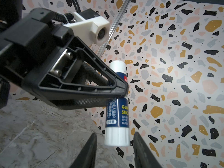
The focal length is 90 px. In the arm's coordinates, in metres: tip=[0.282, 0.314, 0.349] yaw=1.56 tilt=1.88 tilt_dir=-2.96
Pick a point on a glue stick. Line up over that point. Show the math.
Glue stick: pixel (117, 113)
Going straight down, the gripper lands at: (114, 137)
Offset right in the image: about -0.009 m (as if seen from straight overhead; perspective puts the point's pixel right of the landing spot)
Offset up in the image: about 0.001 m
Image right, in the arm's axes = (cos(yaw), sin(yaw)) = (cos(1.56), sin(1.56)) = (0.011, 1.000)
Image up, in the arm's axes = (-sin(yaw), cos(yaw)) = (-1.000, 0.011)
Move = offset right * image right + offset up * image up = -0.009 * (0.011, 1.000) + 0.001 * (-1.000, 0.011) = (-0.001, -0.009) m
Target = tip + move = (0.282, 0.314) + (-0.001, -0.009) = (0.281, 0.305) m
Distance to move = sqrt((-0.001)^2 + (-0.009)^2) = 0.009 m
Already lined up (within 0.02 m)? 0.009 < 0.02, so yes
